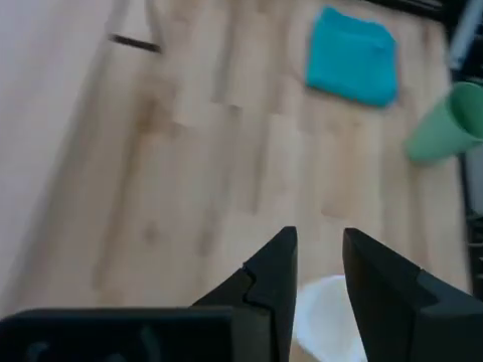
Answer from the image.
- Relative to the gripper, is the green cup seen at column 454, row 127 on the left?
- no
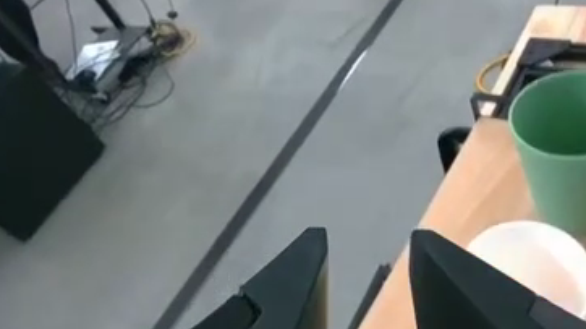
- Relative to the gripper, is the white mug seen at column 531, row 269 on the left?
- no
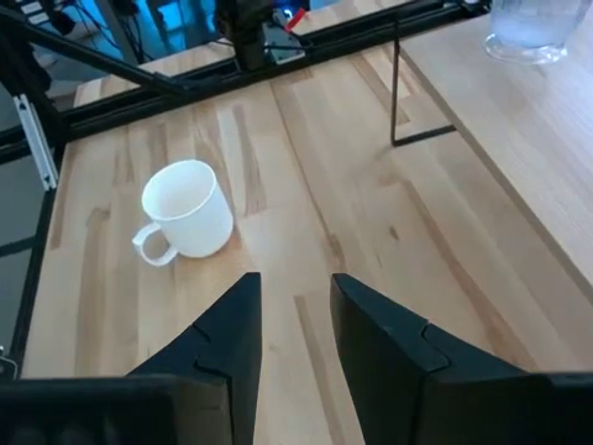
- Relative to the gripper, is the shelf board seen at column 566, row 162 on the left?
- no
